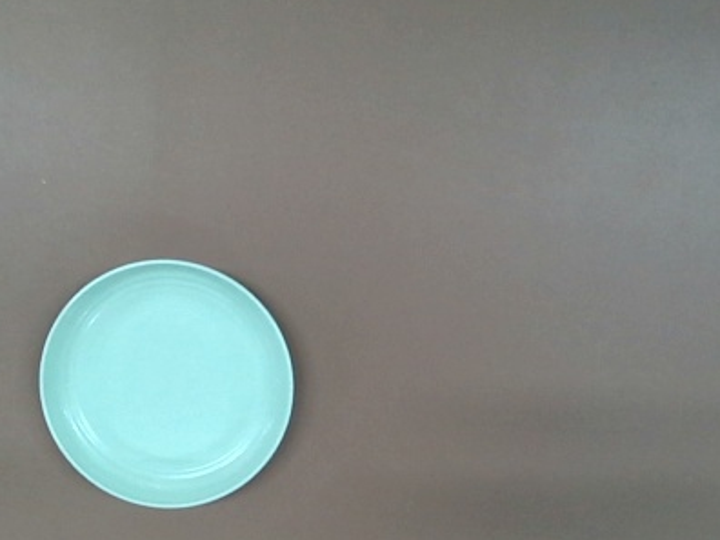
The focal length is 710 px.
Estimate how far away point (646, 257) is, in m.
0.54
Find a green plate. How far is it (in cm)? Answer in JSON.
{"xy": [166, 384], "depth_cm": 56.9}
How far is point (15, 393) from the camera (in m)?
0.58
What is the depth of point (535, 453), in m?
0.57
